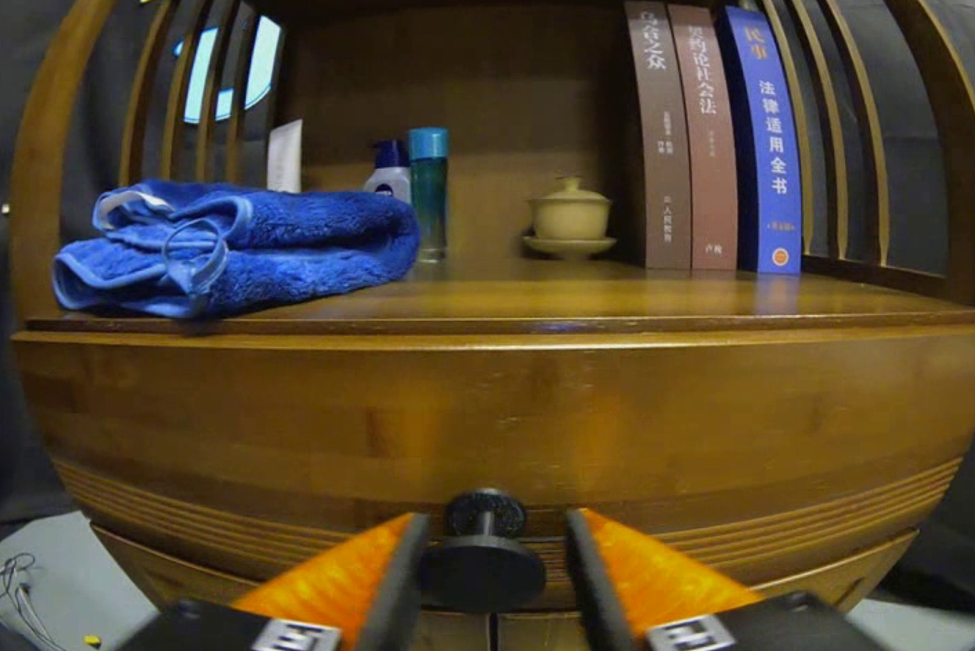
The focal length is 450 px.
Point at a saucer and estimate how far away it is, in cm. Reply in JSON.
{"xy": [571, 248], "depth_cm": 38.5}
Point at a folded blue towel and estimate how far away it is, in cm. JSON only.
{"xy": [239, 245], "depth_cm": 16.8}
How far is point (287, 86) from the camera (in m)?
0.431
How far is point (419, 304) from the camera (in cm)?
17.6
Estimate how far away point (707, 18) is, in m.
0.254
